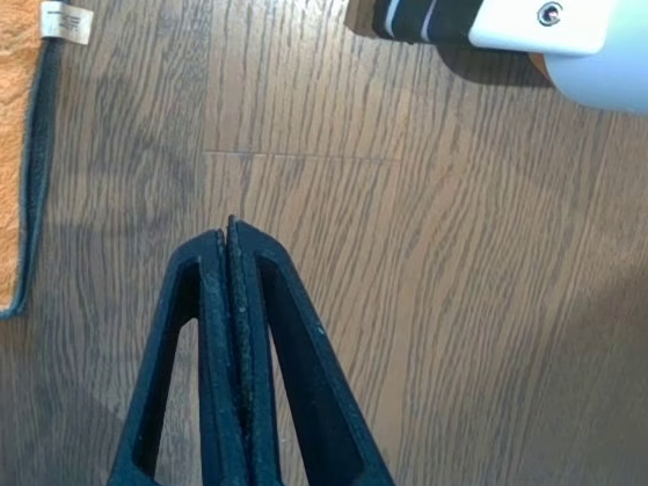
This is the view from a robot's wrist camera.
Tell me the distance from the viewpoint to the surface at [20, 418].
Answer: 19.8 in
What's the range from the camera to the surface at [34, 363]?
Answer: 19.3 in
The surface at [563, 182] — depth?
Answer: 20.7 in
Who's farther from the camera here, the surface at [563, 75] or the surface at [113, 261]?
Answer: The surface at [113, 261]
